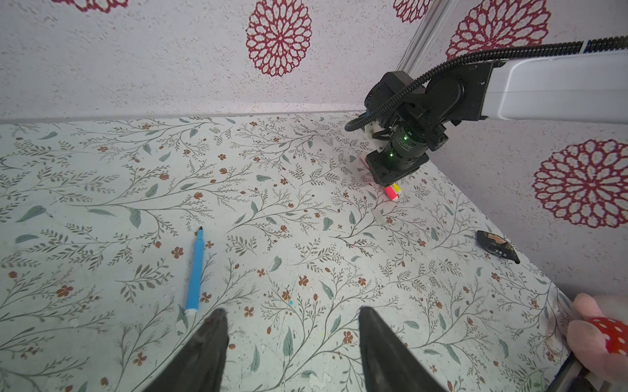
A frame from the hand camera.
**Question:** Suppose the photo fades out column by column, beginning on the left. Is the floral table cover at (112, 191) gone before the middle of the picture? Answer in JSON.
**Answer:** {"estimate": "yes"}

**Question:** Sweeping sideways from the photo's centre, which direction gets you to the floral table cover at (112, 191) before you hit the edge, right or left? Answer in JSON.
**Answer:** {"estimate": "left"}

